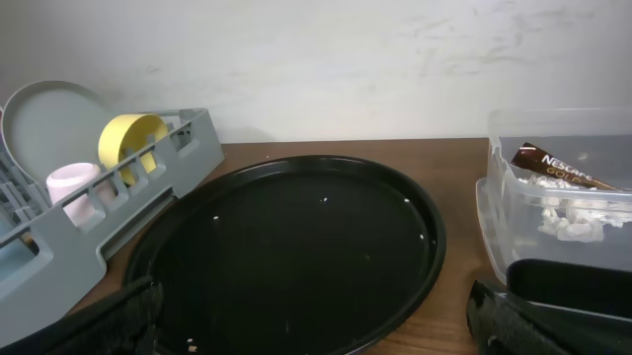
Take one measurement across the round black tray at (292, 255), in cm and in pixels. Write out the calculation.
Actual size ≈ 34.0 cm
Opposite edges: (132, 255), (443, 255)
Size in pixels = 443 − 132 = 311 px
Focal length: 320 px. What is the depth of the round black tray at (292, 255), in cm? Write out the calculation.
Depth = focal length × actual size ÷ size in pixels = 320 × 34.0 ÷ 311 = 35.0 cm
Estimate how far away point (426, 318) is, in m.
0.273
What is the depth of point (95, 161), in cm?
53.2
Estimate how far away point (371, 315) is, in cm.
28.0
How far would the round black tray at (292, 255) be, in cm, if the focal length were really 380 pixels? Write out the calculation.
Depth = focal length × actual size ÷ size in pixels = 380 × 34.0 ÷ 311 = 41.5 cm
